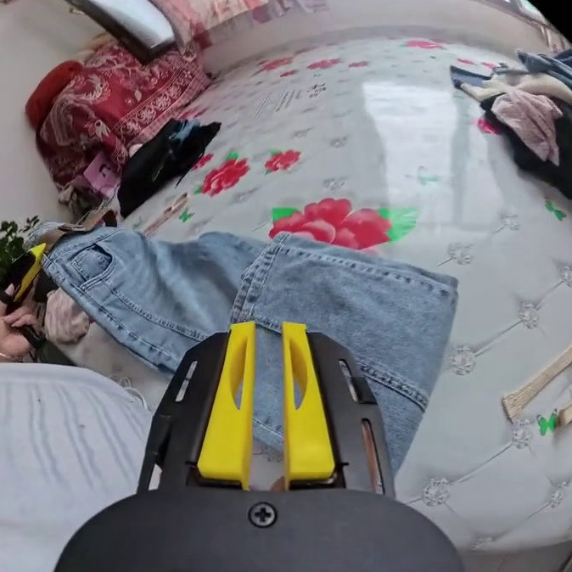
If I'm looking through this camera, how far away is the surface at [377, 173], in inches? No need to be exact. About 15 in
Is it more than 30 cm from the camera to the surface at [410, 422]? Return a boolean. False
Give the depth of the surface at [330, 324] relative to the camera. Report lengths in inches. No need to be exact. About 10 in
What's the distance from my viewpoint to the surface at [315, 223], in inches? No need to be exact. About 15 in
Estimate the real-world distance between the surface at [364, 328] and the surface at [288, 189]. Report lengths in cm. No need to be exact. About 32 cm
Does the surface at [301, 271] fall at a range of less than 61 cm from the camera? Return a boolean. True
